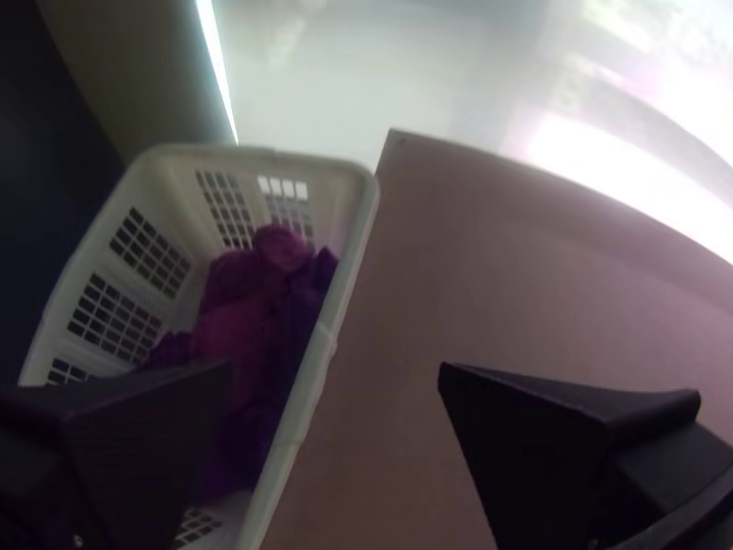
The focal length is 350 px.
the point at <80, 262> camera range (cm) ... 38.7
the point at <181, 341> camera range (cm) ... 51.2
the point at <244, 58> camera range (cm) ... 55.7
